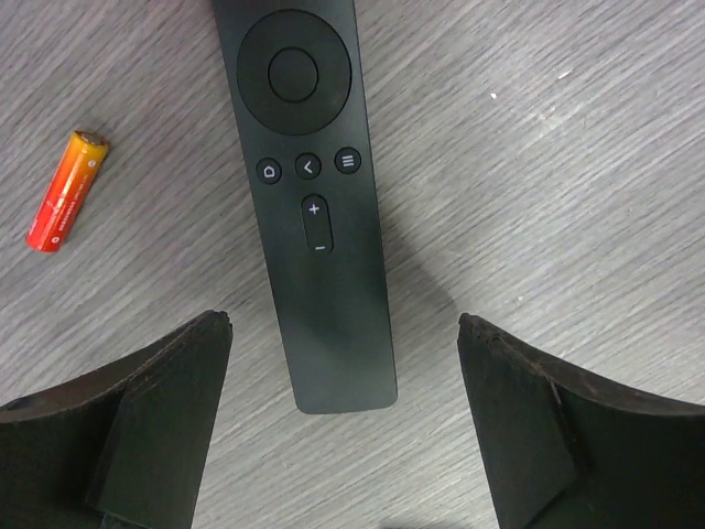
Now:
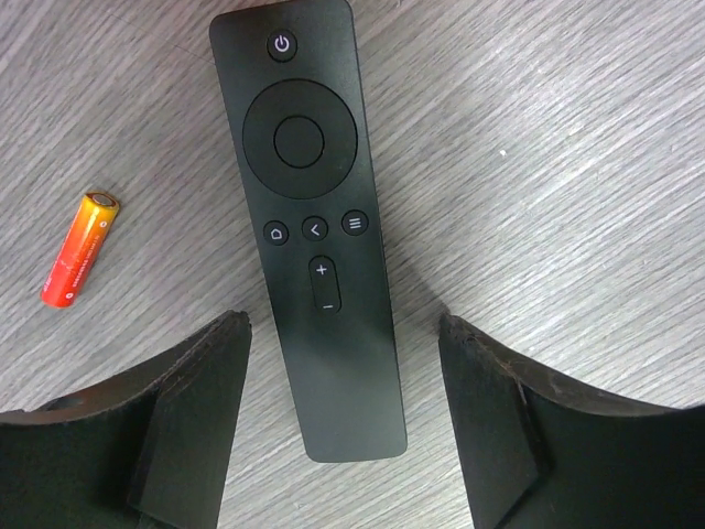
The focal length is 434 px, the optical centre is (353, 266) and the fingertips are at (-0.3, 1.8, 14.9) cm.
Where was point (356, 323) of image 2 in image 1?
[348, 266]
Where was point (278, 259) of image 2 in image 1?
[270, 199]
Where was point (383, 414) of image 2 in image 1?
[374, 366]
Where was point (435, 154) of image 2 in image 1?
[428, 97]
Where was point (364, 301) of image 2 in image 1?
[356, 243]
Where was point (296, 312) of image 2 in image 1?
[288, 255]
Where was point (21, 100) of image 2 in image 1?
[7, 34]
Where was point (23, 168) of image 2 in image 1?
[9, 106]
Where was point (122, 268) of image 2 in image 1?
[111, 213]
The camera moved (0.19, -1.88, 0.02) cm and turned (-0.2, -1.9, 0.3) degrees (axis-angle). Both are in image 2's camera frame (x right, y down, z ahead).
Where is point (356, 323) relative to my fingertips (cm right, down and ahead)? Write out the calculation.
Same point in image 1: (348, 266)
Lens distortion: small
With the camera's turn undone = (348, 266) rotated by (0.2, 1.9, -0.3) degrees = (362, 264)
Disparity in y = 264 - 323 = -59 px
Pixels from centre = 264 - 266 = -2 px
Depth = (focal length * move down - pixels from centre * move ahead) / disparity = (434 * (-1.88) - (-2) * 0.02) / (-59) = (-815.92 - (-0.04)) / (-59) = -815.88 / (-59) = 13.8 cm
Right of the camera = (x - centre x) * depth / focal length = (356 - 353) * 13.8 / 434 = 0.1 cm
Down from the camera = (y - centre y) * depth / focal length = (323 - 266) * 13.8 / 434 = 1.8 cm
Offset = (right, down, depth) - fingertips = (0.1, 1.8, 13.8) - (-0.3, 1.8, 14.9) = (0.4, 0.0, -1.1) cm
Would the fingertips close on that exact spot? yes
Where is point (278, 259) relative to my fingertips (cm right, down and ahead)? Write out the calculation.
Same point in image 1: (270, 199)
Lens distortion: small
With the camera's turn undone = (270, 199) rotated by (0.2, 1.9, -0.3) degrees = (284, 198)
Disparity in y = 198 - 259 = -61 px
Pixels from centre = 198 - 266 = -68 px
Depth = (focal length * move down - pixels from centre * move ahead) / disparity = (434 * (-1.88) - (-68) * 0.02) / (-61) = (-815.92 - (-1.36)) / (-61) = -814.56 / (-61) = 13.4 cm
Right of the camera = (x - centre x) * depth / focal length = (278 - 353) * 13.4 / 434 = -2.3 cm
Down from the camera = (y - centre y) * depth / focal length = (259 - 266) * 13.4 / 434 = -0.2 cm
Offset = (right, down, depth) - fingertips = (-2.3, -0.2, 13.4) - (-0.3, 1.8, 14.9) = (-2.0, -2.0, -1.5) cm
Would the fingertips close on that exact spot? no
